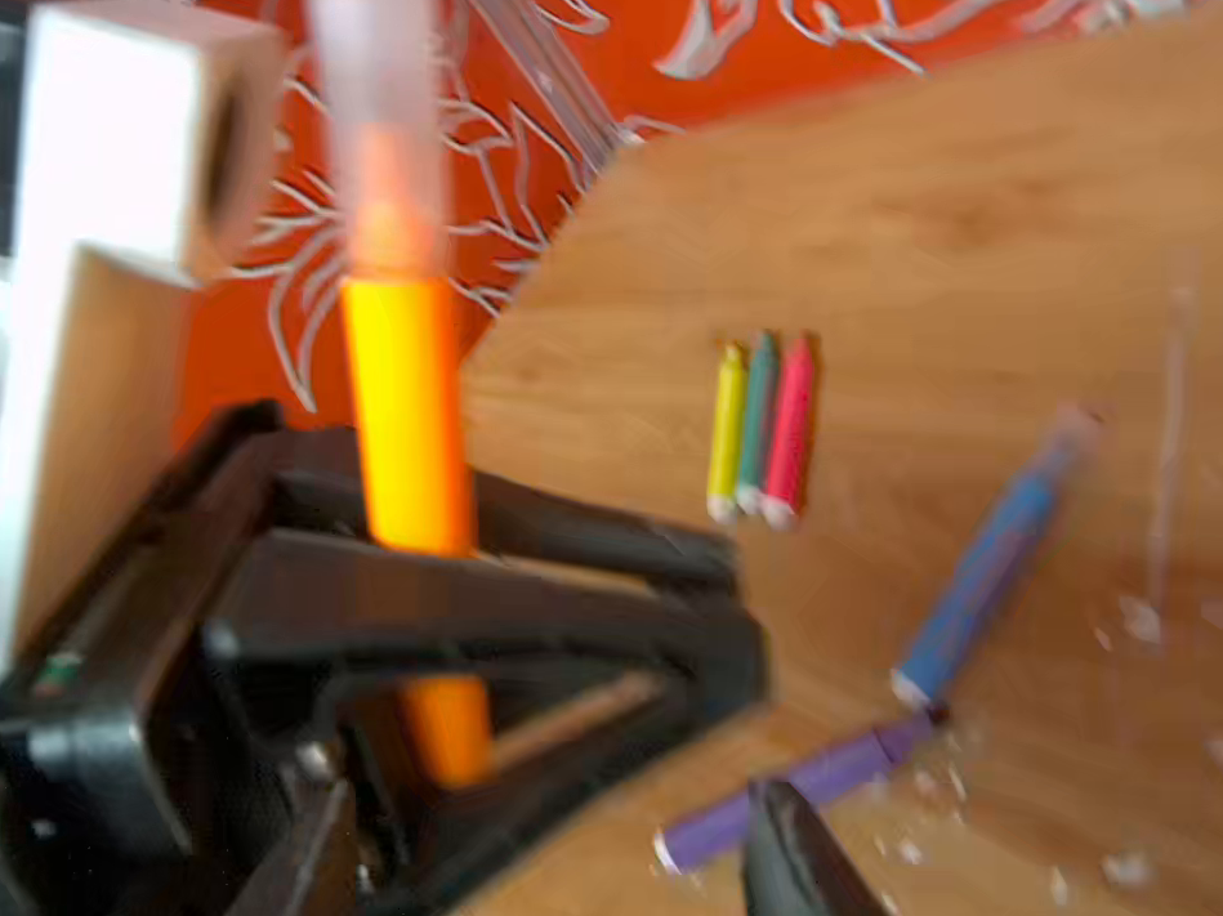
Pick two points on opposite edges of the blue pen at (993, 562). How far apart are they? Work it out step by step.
Real span ≈ 13.7 cm
Edges: (909, 703), (1085, 409)
Apparent span = √((1085 − 909)² + (703 − 409)²) = 343 px
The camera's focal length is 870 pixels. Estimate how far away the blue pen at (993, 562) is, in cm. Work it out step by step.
Depth = focal length × real span / apparent span = 870 × 13.7 / 343 = 34.7 cm
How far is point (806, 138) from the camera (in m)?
0.67
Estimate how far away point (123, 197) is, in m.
0.10
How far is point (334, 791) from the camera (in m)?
0.09
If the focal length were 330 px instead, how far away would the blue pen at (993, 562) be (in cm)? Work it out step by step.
Depth = focal length × real span / apparent span = 330 × 13.7 / 343 = 13.2 cm
